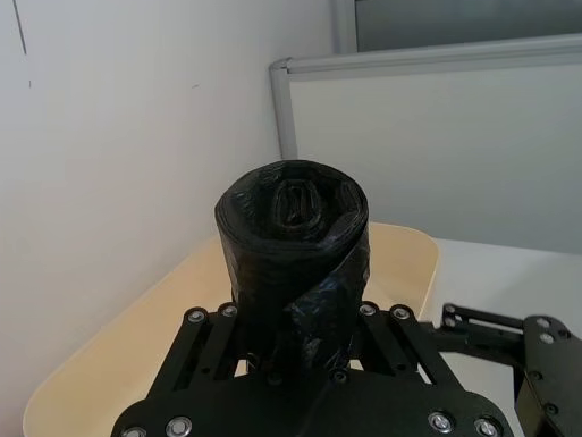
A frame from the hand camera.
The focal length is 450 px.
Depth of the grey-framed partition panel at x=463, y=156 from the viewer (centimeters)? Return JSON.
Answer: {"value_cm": 61.6}
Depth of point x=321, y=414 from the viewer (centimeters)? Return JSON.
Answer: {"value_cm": 11.9}
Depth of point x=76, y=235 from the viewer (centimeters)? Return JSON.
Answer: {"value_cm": 43.1}
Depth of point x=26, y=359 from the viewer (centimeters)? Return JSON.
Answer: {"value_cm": 39.5}
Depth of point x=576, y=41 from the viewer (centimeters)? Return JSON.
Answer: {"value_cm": 50.3}
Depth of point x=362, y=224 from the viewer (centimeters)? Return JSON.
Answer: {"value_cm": 12.6}
